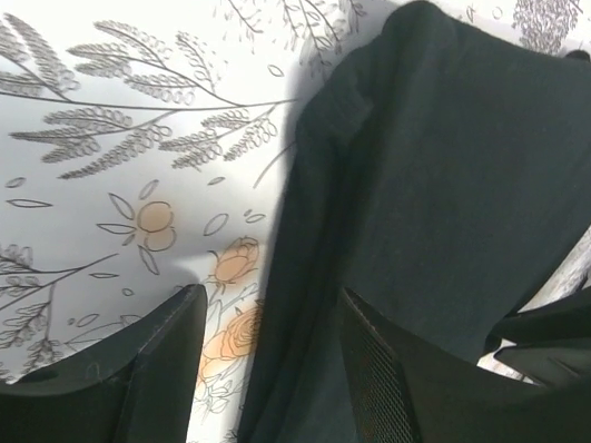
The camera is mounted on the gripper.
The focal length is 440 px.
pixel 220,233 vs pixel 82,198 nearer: Pixel 82,198
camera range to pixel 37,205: 0.10 metres
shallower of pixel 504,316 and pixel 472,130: Pixel 472,130
